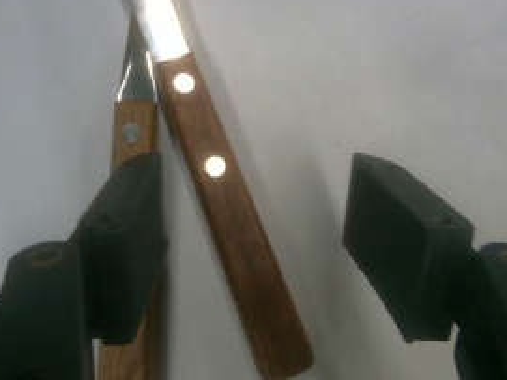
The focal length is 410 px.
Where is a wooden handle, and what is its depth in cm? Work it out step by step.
Pixel: (277, 341)
Edge pixels: (210, 225), (255, 208)
Apparent span = sqrt((255 - 210)^2 + (225 - 208)^2) = 48 px
Physical span ≈ 1.4 cm
Depth = focal length * physical span / apparent span = 410 * 1.4 / 48 = 12.0 cm
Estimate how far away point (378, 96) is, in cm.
12.9
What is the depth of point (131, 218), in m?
0.07
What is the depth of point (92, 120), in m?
0.14
